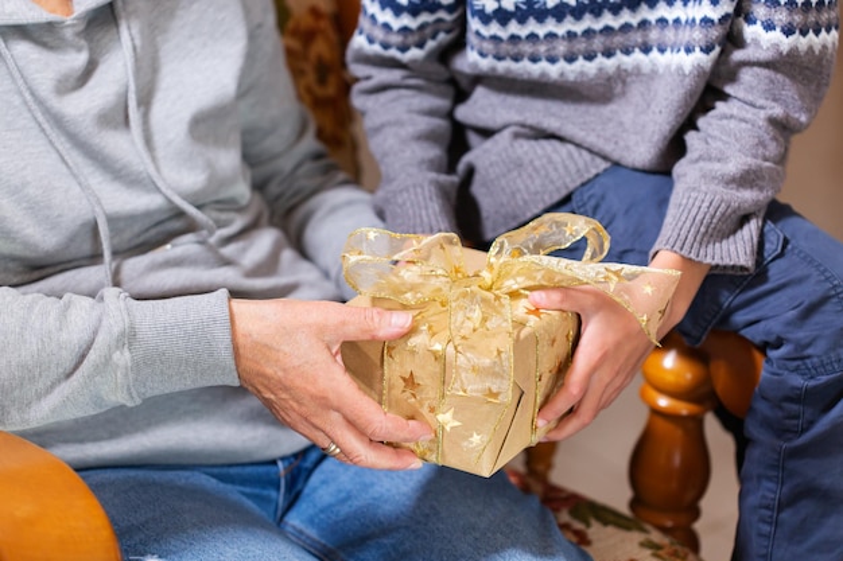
Input: Estimate how far from the lens the gold wrapped present is. Answer in cm. Leave out the unit.
Output: 85.7
Input: Please compute the straight-line distance between pixel [800, 85] and the gold wrapped present at [482, 331]. Answer in cm. Leave out the unit.
Output: 30.8
Input: For this image, determine the depth of pixel [566, 38]. Answer in cm. Leave out the unit.
Output: 103.3
Input: In this picture, how far from the camera is pixel [800, 85], in cm? Leave out the unit.
Output: 100.0
Input: What's the distance to pixel [733, 303] from the camera position, in cm? Leave out the unit.
Output: 102.1
Input: i need the depth for pixel [186, 417]
Answer in cm. Leave out the unit.
Output: 101.6
Input: Distance between pixel [733, 303] and pixel [566, 38] please
Answer in cm. Leave out the unit.
Output: 21.8
